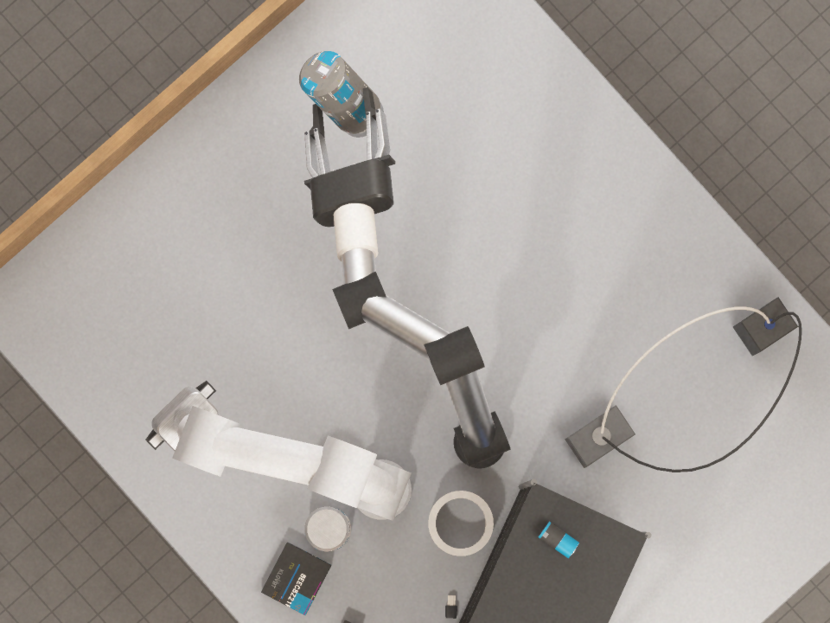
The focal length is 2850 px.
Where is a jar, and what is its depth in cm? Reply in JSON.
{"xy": [336, 91], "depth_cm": 406.3}
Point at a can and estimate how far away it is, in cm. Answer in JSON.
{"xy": [328, 529], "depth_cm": 420.4}
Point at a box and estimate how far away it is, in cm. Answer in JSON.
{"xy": [296, 578], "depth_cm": 429.2}
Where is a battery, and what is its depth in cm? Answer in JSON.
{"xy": [558, 540], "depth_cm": 381.7}
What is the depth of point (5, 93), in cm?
513.1
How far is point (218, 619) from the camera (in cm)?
506.0
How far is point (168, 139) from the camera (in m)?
4.37
